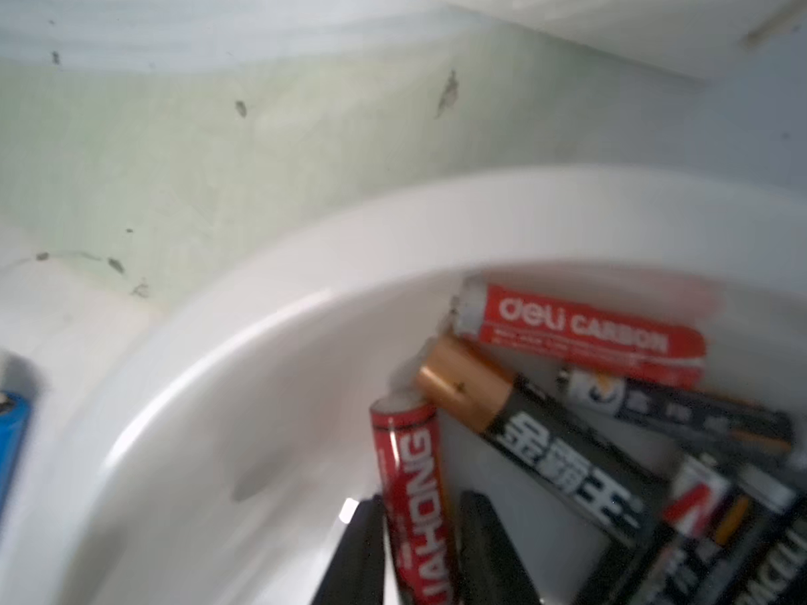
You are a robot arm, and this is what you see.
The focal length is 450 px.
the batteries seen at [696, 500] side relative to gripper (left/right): Right
